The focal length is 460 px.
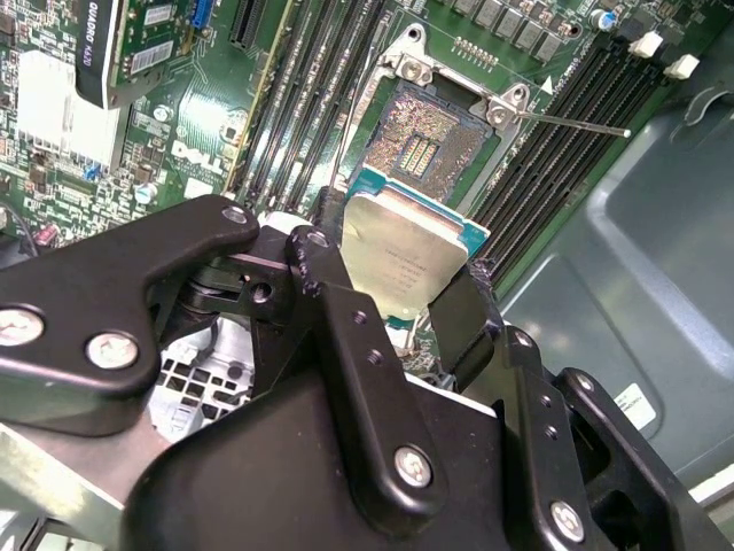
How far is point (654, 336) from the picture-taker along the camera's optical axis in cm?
17.3

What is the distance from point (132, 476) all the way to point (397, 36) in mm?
195

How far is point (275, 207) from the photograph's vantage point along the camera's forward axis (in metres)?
0.240

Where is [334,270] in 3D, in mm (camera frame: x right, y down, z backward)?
(-7, -1, -106)

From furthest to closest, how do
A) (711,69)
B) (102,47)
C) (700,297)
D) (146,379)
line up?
(711,69), (700,297), (102,47), (146,379)

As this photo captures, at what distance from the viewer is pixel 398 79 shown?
207 mm

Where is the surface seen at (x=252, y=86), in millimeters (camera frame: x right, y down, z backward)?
(-52, -87, -211)

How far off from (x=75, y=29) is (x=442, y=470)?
0.773 ft

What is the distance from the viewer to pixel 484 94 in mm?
207

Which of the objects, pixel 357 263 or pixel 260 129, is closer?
pixel 357 263

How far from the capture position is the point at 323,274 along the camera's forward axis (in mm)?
102

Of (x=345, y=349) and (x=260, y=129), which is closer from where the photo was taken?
(x=345, y=349)

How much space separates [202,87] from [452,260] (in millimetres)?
149

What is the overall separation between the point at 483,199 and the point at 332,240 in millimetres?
142

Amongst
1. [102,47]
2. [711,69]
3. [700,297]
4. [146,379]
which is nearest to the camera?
[146,379]

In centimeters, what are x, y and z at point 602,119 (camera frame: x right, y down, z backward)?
(11.3, -7.3, -21.5)

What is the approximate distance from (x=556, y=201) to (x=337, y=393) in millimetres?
202

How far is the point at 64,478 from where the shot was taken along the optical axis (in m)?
0.057

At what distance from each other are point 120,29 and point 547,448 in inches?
6.22

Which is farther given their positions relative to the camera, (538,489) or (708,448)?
(708,448)

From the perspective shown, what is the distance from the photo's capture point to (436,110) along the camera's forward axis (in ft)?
0.699

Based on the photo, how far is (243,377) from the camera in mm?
330

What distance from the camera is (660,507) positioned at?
3.34 inches
